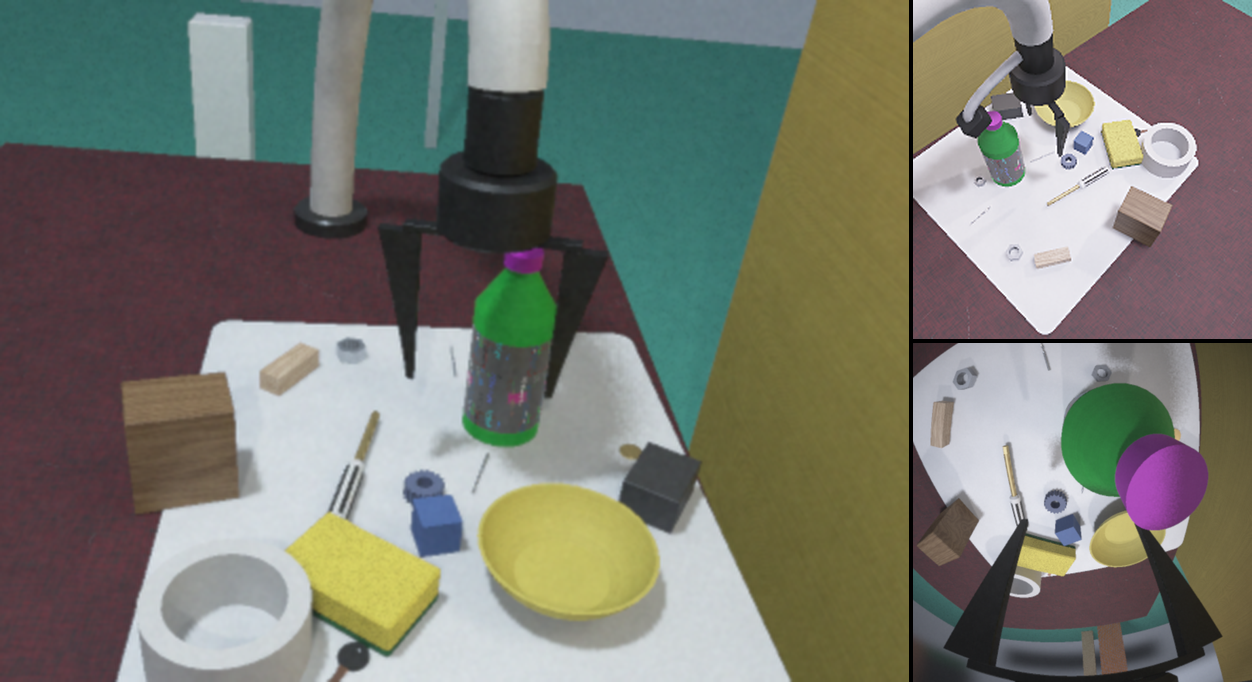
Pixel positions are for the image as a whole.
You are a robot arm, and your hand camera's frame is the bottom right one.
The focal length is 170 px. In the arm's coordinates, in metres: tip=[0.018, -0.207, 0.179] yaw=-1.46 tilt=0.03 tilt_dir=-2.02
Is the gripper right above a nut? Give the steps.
Nut: at (1103, 368)
Where the gripper would land: (1077, 478)
Error right in the picture ≈ 0.029 m
Error up in the picture ≈ 0.143 m
Picture right, in the arm's axes = (cos(yaw), sin(yaw)) = (cos(-1.46), sin(-1.46)) = (0.111, -0.994)
Picture up, in the arm's axes = (-sin(yaw), cos(yaw)) = (0.994, 0.111)
Move = error right × picture right + error up × picture up = 0.029 × (0.111, -0.994) + 0.143 × (0.994, 0.111) = (0.145, -0.013) m
Target = tip + move = (0.018, -0.207) + (0.145, -0.013) = (0.163, -0.220) m
Distance to move = √(0.145² + (-0.013)²) = 0.146 m
Lined up (within 0.02 m)? 0.146 ≥ 0.02, so no
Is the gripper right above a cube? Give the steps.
Cube: at (1068, 529)
Where the gripper would land: (1077, 478)
Error right in the picture ≈ -0.013 m
Error up in the picture ≈ -0.066 m
Picture right, in the arm's axes = (cos(yaw), sin(yaw)) = (cos(-1.46), sin(-1.46)) = (0.111, -0.994)
Picture up, in the arm's axes = (-sin(yaw), cos(yaw)) = (0.994, 0.111)
Move = error right × picture right + error up × picture up = -0.013 × (0.111, -0.994) + (-0.066) × (0.994, 0.111) = (-0.067, 0.006) m
Target = tip + move = (0.018, -0.207) + (-0.067, 0.006) = (-0.049, -0.201) m
Distance to move = √((-0.067)² + 0.006²) = 0.067 m
Lined up (within 0.02 m)? 0.067 ≥ 0.02, so no
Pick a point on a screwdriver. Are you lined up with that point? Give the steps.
Screwdriver: at (1015, 495)
Where the gripper would land: (1077, 478)
Error right in the picture ≈ -0.087 m
Error up in the picture ≈ -0.019 m
Picture right, in the arm's axes = (cos(yaw), sin(yaw)) = (cos(-1.46), sin(-1.46)) = (0.111, -0.994)
Picture up, in the arm's axes = (-sin(yaw), cos(yaw)) = (0.994, 0.111)
Move = error right × picture right + error up × picture up = -0.087 × (0.111, -0.994) + (-0.019) × (0.994, 0.111) = (-0.029, 0.084) m
Target = tip + move = (0.018, -0.207) + (-0.029, 0.084) = (-0.011, -0.123) m
Distance to move = √((-0.029)² + 0.084²) = 0.089 m
Lined up (within 0.02 m)? 0.089 ≥ 0.02, so no
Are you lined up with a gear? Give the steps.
Gear: at (1053, 505)
Where the gripper would land: (1077, 478)
Error right in the picture ≈ -0.033 m
Error up in the picture ≈ -0.040 m
Picture right, in the arm's axes = (cos(yaw), sin(yaw)) = (cos(-1.46), sin(-1.46)) = (0.111, -0.994)
Picture up, in the arm's axes = (-sin(yaw), cos(yaw)) = (0.994, 0.111)
Move = error right × picture right + error up × picture up = -0.033 × (0.111, -0.994) + (-0.040) × (0.994, 0.111) = (-0.043, 0.028) m
Target = tip + move = (0.018, -0.207) + (-0.043, 0.028) = (-0.025, -0.179) m
Distance to move = √((-0.043)² + 0.028²) = 0.051 m
Lined up (within 0.02 m)? 0.051 ≥ 0.02, so no
